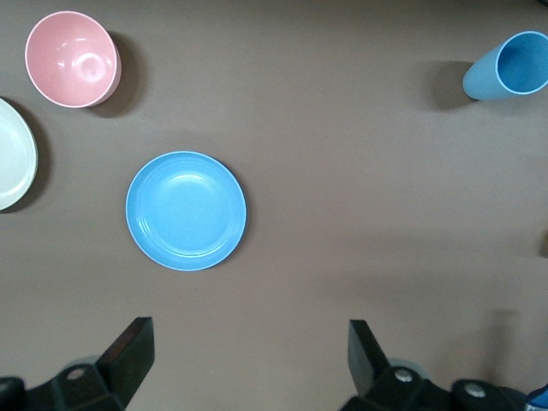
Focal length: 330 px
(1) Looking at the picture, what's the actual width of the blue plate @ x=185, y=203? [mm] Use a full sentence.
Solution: The blue plate @ x=185, y=203 measures 198mm across.
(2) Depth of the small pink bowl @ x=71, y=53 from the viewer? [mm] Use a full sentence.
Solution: The small pink bowl @ x=71, y=53 appears at a camera distance of 519mm.
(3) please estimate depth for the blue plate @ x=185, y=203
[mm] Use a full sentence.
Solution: The photo places the blue plate @ x=185, y=203 at a depth of 557mm.
